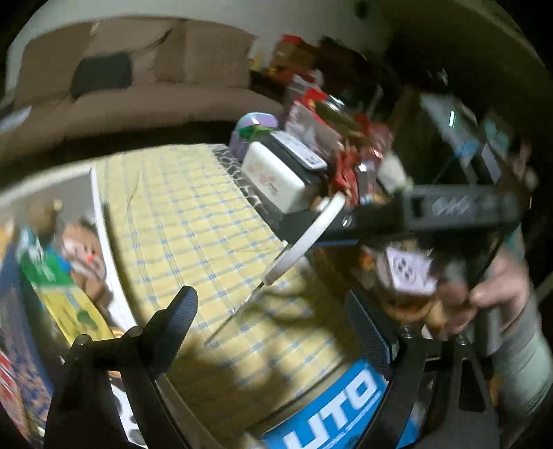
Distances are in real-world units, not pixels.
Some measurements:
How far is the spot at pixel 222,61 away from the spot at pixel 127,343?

Roughly 162.8 cm.

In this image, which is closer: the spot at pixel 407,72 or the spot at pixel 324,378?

the spot at pixel 324,378

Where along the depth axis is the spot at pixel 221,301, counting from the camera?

The depth is 27.6 cm.

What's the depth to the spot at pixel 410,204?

It's 8.7 cm away.

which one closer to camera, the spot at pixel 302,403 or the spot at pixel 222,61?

I'd say the spot at pixel 302,403.

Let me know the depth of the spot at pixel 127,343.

Its depth is about 6.1 cm.

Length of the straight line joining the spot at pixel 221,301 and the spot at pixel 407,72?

Roughly 318.6 cm in a straight line.

